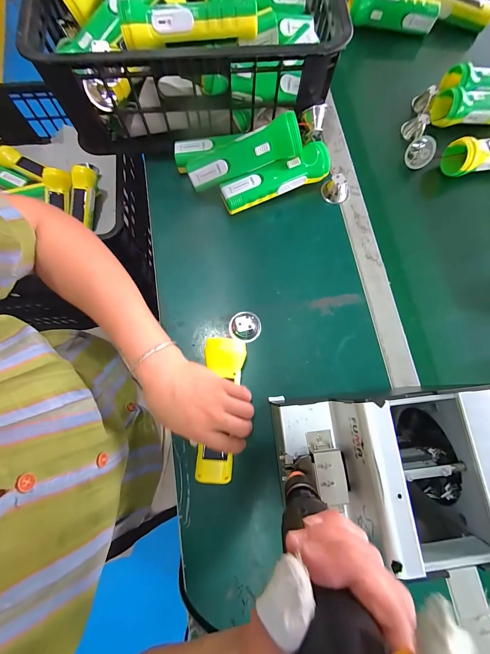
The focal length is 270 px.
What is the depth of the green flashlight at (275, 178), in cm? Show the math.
Opposite edges: (225, 206), (329, 155)
True size: about 17.5 cm
Apparent size = sqrt((329 - 225)^2 + (206 - 155)^2) = 116 px
Distance = focal length * true size / apparent size = 270 * 17.5 / 116 = 40.7 cm
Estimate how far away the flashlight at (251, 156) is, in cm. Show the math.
Opposite edges: (192, 183), (299, 130)
True size: about 17.0 cm
Apparent size = sqrt((299 - 192)^2 + (183 - 130)^2) = 119 px
Distance = focal length * true size / apparent size = 270 * 17.0 / 119 = 38.6 cm
